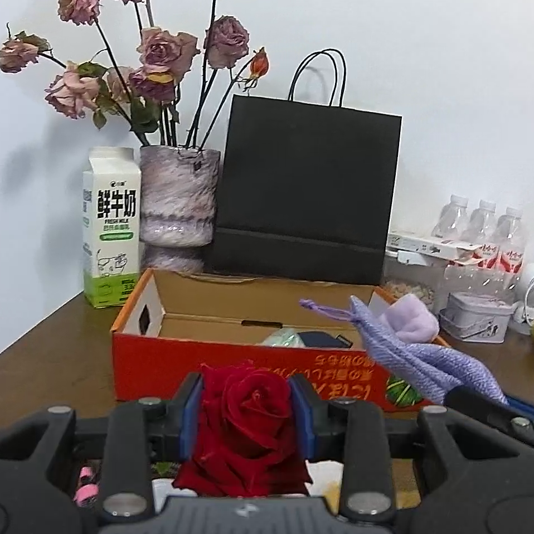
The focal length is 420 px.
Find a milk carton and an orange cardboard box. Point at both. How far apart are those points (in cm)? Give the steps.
Milk carton: at (111, 227), depth ≈ 56.5 cm
Orange cardboard box: at (161, 355), depth ≈ 35.0 cm
Gap in the image plane ≈ 18.4 cm
Depth gap = 56.5 - 35.0 = 21.5 cm
Total distance = sqrt(gap in the image plane^2 + depth gap^2) = sqrt(18.4^2 + 21.5^2) = 28.3 cm
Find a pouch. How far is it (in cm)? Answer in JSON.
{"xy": [423, 355], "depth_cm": 18.6}
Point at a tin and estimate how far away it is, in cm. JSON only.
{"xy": [476, 316], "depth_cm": 58.9}
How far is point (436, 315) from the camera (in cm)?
68.1
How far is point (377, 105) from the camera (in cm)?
64.6
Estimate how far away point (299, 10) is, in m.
0.61
